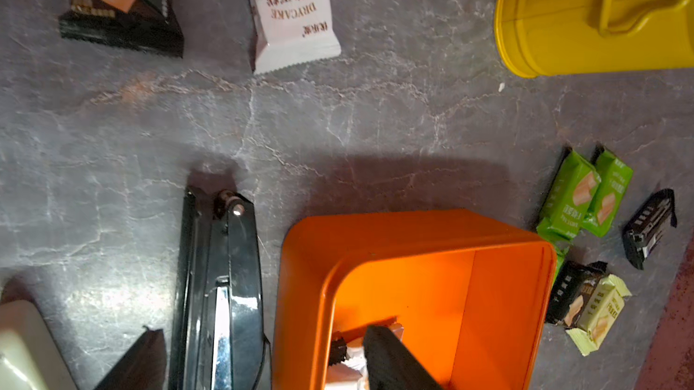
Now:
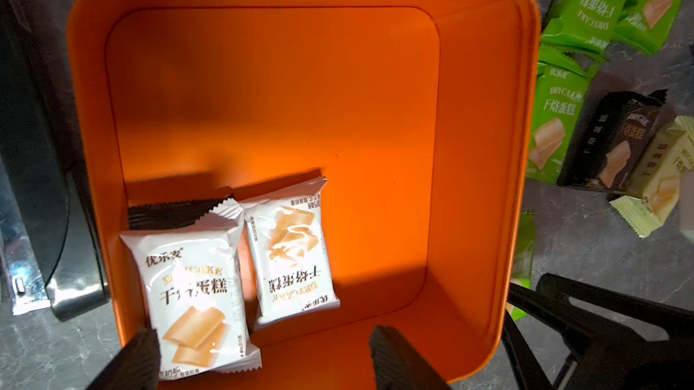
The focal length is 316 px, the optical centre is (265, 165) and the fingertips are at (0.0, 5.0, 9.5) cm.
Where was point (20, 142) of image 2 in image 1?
[245, 325]
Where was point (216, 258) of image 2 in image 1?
out of view
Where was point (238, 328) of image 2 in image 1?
out of view
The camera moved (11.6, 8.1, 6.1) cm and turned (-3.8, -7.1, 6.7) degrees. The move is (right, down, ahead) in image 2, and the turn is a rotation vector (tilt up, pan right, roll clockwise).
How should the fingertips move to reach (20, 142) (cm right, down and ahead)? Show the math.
Match in image 1: (245, 325)
Lens distortion: small
Corrected for the turn = (245, 325) rotated by (3.8, 7.1, -6.7) degrees = (301, 299)
Disparity in x = 301 - 20 = 281 px
Pixels from centre = 301 - 265 = 36 px
Depth = (focal length * move right - pixels from centre * move ahead) / disparity = (316 * 11.6 - 36 * 6.1) / 281 = (3665.6 - 219.6) / 281 = 3446 / 281 = 12.3 cm
Right of the camera = (x - centre x) * depth / focal length = (20 - 265) * 12.3 / 316 = -9.5 cm
Down from the camera = (y - centre y) * depth / focal length = (142 - 165) * 12.3 / 316 = -0.9 cm
From the fingertips = (right, down, depth) - fingertips = (-9.5, -0.9, 12.3) - (0.0, 5.0, 9.5) = (-9.5, -5.9, 2.8) cm
Between the fingers? no
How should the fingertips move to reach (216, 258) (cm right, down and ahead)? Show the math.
Match in image 1: out of view, so can't triangulate
Depth ~ 14.3 cm
Right of the camera ~ -2.2 cm
Down from the camera ~ 3.9 cm
From the fingertips = (right, down, depth) - fingertips = (-2.2, 3.9, 14.3) - (0.0, 5.0, 9.5) = (-2.2, -1.1, 4.8) cm
Between the fingers? no
